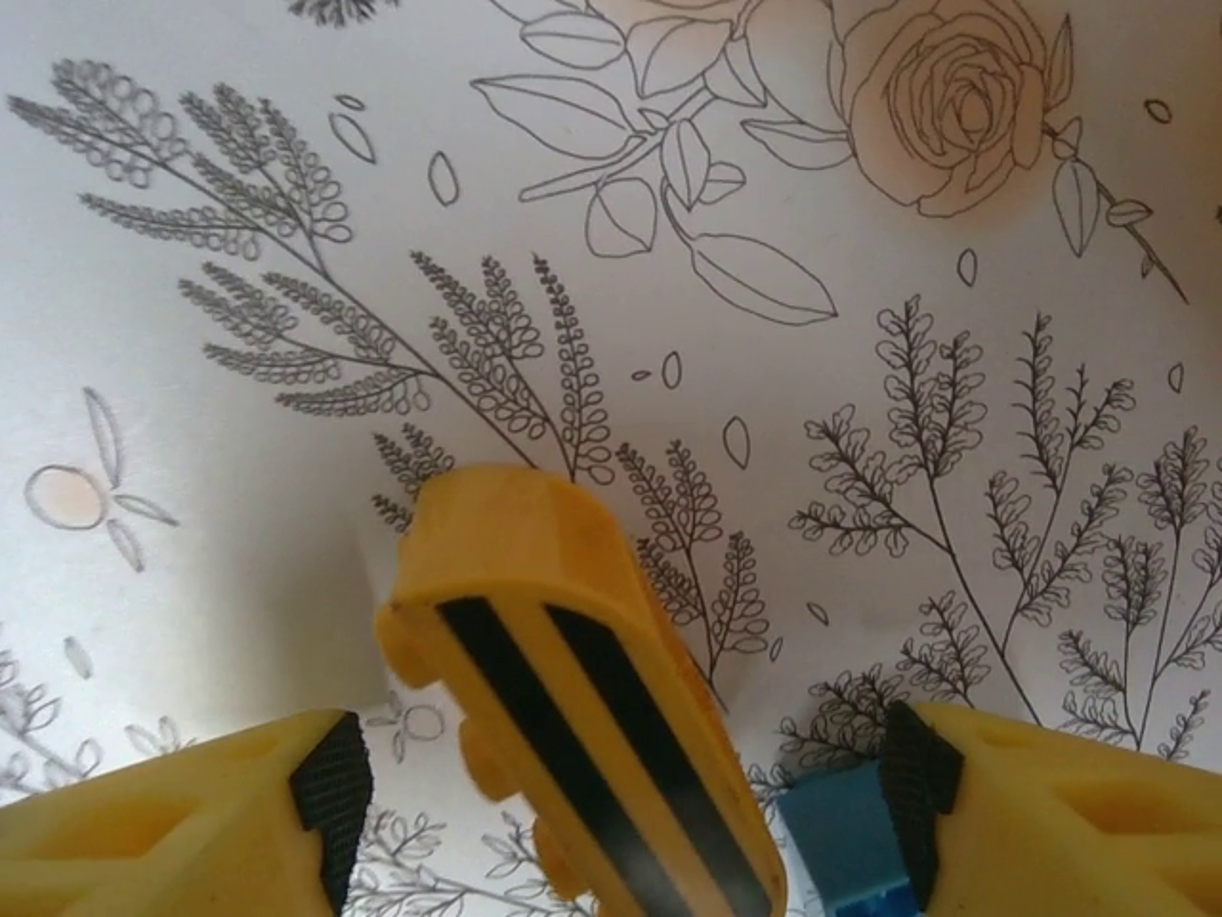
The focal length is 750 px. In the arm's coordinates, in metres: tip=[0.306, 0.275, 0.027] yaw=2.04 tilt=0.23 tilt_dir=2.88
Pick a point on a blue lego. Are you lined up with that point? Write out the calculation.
Blue lego: pixel (841, 841)
Going straight down, the gripper lands at: (626, 742)
Offset right in the picture ≈ 0.029 m
Offset up in the picture ≈ -0.018 m
Picture right, in the arm's axes = (cos(yaw), sin(yaw)) = (cos(2.04), sin(2.04)) = (-0.452, 0.892)
Picture up, in the arm's axes = (-sin(yaw), cos(yaw)) = (-0.892, -0.452)
Move = offset right × picture right + offset up × picture up = 0.029 × (-0.452, 0.892) + (-0.018) × (-0.892, -0.452) = (0.003, 0.034) m
Goal = tip + move = (0.306, 0.275) + (0.003, 0.034) = (0.309, 0.309) m
Length of the move = √(0.003² + 0.034²) = 0.034 m
Lined up (within 0.02 m)? 0.034 ≥ 0.02, so no
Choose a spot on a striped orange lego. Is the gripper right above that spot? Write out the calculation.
Striped orange lego: pixel (571, 688)
Going straight down, the gripper lands at: (626, 742)
Offset right in the picture ≈ -0.008 m
Offset up in the picture ≈ 0.020 m
Picture right, in the arm's axes = (cos(yaw), sin(yaw)) = (cos(2.04), sin(2.04)) = (-0.452, 0.892)
Picture up, in the arm's axes = (-sin(yaw), cos(yaw)) = (-0.892, -0.452)
Move = offset right × picture right + offset up × picture up = -0.008 × (-0.452, 0.892) + 0.020 × (-0.892, -0.452) = (-0.014, -0.016) m
Goal = tip + move = (0.306, 0.275) + (-0.014, -0.016) = (0.292, 0.259) m
Length of the move = √((-0.014)² + (-0.016)²) = 0.021 m
Lined up (within 0.02 m)? 0.021 ≥ 0.02, so no
